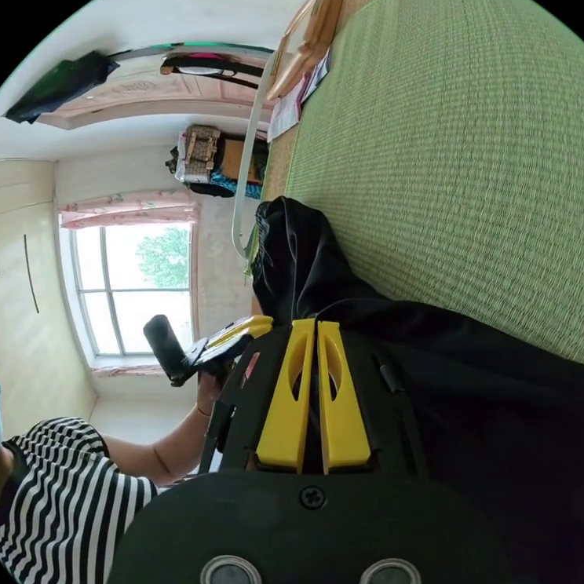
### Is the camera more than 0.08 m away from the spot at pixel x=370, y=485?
Nope.

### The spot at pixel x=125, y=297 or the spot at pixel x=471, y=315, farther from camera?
The spot at pixel x=125, y=297.

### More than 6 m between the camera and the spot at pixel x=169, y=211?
Nope.

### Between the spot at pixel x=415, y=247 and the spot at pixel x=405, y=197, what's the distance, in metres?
0.056 m.

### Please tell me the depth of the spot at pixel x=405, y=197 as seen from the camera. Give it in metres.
0.198 m.

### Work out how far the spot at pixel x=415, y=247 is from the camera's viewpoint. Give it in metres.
0.187 m.

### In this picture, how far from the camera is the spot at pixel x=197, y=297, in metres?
3.388 m.

